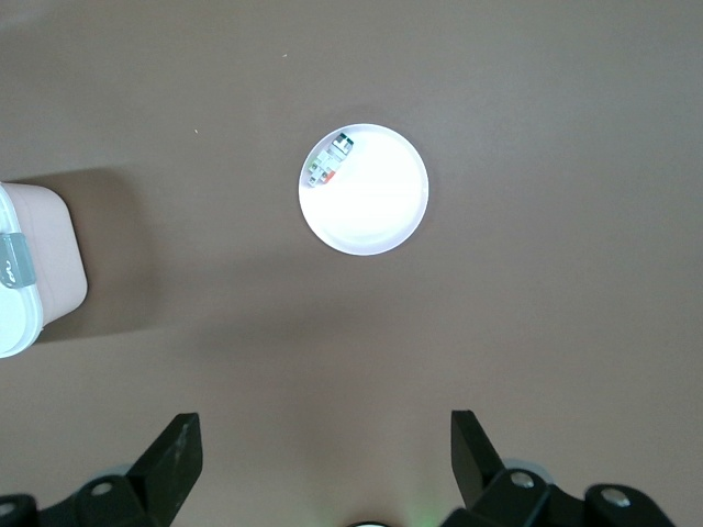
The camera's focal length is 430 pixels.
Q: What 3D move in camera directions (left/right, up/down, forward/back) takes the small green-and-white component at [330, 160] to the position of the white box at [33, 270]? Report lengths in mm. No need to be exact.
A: left 361, down 149, back 63
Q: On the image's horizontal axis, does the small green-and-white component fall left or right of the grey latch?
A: right
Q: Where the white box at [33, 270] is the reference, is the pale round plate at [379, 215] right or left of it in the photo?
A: right
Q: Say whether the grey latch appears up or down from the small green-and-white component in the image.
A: down
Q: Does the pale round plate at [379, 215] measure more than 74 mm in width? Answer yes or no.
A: yes
